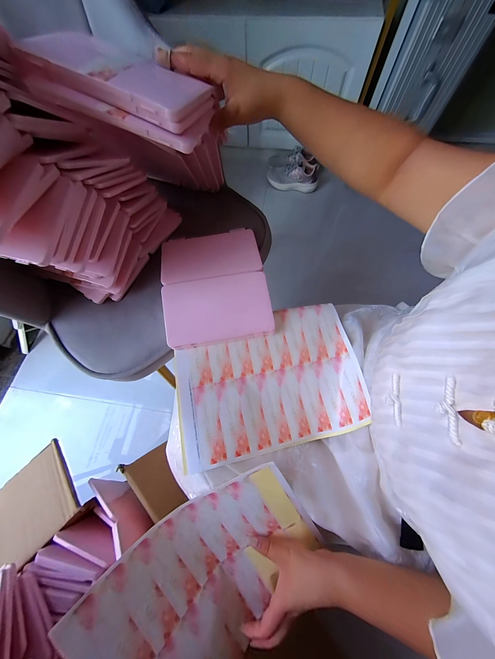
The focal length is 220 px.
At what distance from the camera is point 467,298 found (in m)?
0.177

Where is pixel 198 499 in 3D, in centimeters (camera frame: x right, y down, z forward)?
(-6.8, 23.2, 29.8)

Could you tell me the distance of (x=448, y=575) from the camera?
0.559 feet

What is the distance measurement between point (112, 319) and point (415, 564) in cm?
57.4

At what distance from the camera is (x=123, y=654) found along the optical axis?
0.246m

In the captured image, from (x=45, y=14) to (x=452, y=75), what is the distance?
3.888 ft

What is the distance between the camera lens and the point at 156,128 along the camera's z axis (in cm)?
23.8

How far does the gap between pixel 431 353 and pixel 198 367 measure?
0.294 meters

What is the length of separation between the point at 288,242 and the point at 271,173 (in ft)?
1.240

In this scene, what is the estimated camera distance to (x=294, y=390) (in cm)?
36.5

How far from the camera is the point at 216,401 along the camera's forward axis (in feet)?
1.104

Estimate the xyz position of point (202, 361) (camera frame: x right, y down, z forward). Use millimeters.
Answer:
(-73, 53, 358)

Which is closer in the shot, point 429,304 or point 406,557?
point 429,304

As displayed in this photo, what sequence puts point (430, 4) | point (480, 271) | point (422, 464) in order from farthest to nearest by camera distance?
point (430, 4), point (422, 464), point (480, 271)

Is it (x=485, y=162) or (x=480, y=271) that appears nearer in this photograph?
(x=480, y=271)

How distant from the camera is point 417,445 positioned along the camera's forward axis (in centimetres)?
20.8

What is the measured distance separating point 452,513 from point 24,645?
494 mm

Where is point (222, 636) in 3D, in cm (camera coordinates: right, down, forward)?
(-3.3, 41.0, 29.1)

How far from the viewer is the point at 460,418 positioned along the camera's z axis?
0.610 feet

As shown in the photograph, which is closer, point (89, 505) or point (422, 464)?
point (422, 464)

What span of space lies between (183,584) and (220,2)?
1.860 meters

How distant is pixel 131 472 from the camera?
38.5 cm

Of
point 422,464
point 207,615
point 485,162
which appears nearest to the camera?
point 422,464
